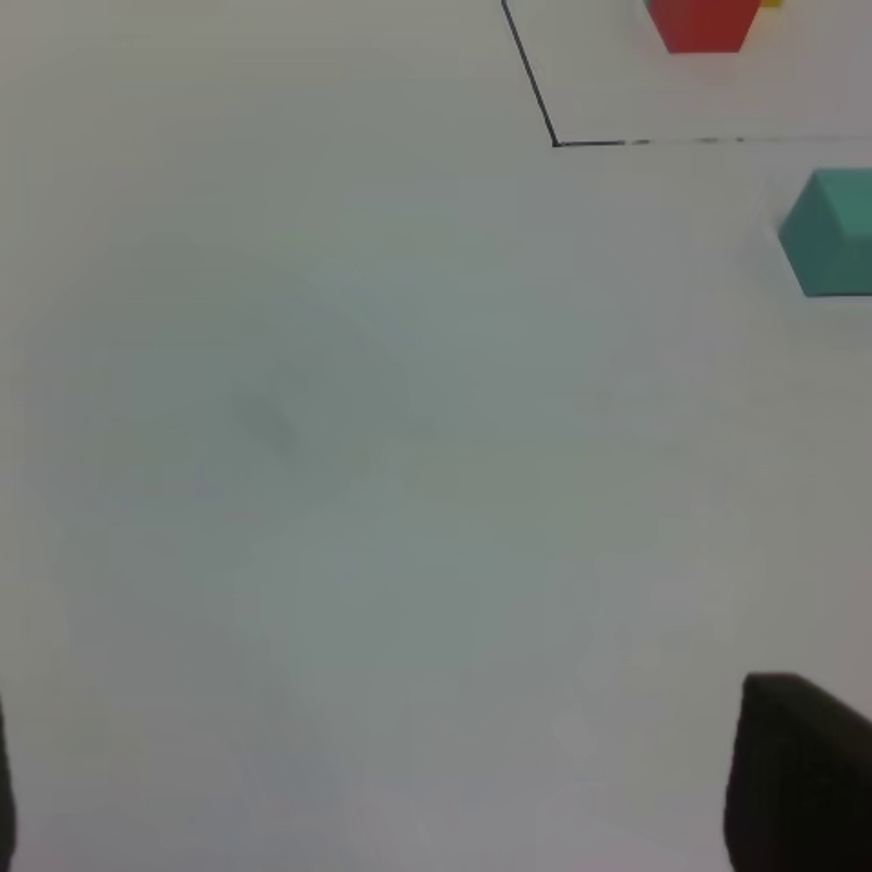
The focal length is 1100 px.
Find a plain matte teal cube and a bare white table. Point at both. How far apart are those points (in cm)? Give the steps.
Plain matte teal cube: pixel (851, 229), depth ≈ 44.4 cm
Bare white table: pixel (271, 418), depth ≈ 41.5 cm
Offset in the image plane ≈ 24.1 cm
Depth offset = 44.4 − 41.5 = 2.9 cm
Total distance = √(offset in the image plane² + depth offset²) = √(24.1² + 2.9²) = 24.3 cm
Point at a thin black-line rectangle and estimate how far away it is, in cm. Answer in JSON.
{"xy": [538, 93], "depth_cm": 53.8}
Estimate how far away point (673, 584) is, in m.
0.384
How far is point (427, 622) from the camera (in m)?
0.370
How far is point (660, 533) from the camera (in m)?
0.396
